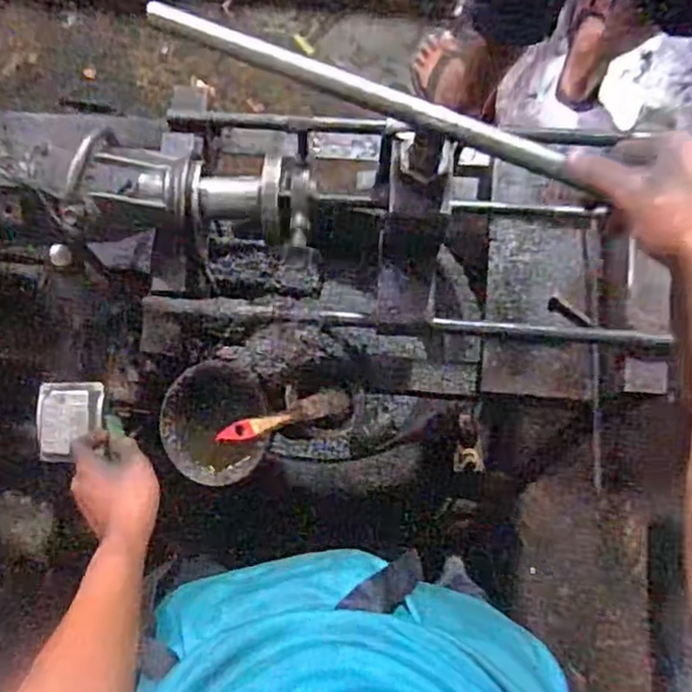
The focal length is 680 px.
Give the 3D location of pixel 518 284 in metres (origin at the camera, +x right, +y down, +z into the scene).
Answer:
(0.179, -0.059, 0.764)

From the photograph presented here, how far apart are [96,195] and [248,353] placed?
8.31 inches

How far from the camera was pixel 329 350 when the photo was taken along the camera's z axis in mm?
702

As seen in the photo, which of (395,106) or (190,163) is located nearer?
(395,106)

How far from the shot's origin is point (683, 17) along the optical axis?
1427 mm

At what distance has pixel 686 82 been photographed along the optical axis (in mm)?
1554

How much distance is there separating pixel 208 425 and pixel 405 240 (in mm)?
275

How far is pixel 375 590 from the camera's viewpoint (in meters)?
0.440

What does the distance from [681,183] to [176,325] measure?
46.9 centimetres

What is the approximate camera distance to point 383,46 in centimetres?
155.3

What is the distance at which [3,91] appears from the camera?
1.540m

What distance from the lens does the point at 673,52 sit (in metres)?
1.558

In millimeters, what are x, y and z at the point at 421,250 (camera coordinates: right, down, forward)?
(65, -85, 668)

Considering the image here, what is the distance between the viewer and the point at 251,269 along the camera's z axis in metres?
0.824

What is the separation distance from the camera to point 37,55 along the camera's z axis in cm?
156.7

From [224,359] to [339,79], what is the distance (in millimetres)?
297

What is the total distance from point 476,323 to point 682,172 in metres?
0.322

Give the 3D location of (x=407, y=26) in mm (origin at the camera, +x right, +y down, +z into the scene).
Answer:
(117, -682, 1586)

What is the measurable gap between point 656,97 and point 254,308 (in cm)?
119.7
